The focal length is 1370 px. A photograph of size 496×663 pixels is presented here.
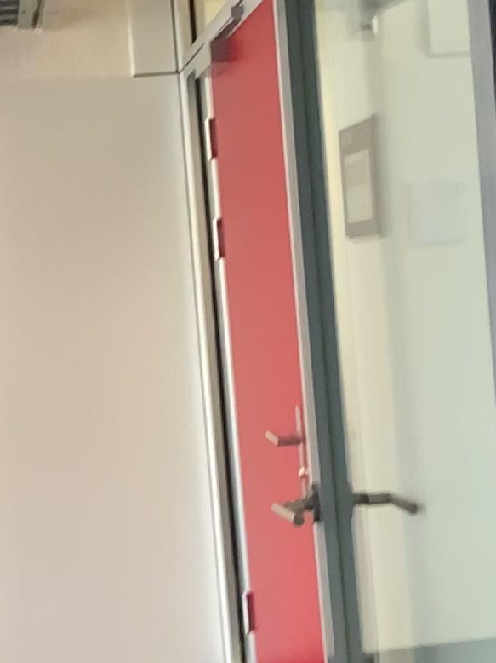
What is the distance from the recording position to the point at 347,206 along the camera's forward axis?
2543 millimetres

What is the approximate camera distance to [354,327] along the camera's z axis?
2.54 metres

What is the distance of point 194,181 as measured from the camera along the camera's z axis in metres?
4.65

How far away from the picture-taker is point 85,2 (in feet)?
15.1

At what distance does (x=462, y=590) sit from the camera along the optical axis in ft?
6.92

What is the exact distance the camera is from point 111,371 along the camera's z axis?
4630 millimetres

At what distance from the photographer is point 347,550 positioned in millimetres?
2384

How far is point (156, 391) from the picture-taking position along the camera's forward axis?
4.66 meters

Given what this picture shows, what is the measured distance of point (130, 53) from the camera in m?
4.61

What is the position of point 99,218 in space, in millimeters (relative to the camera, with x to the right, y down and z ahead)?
(-507, -382, 4615)
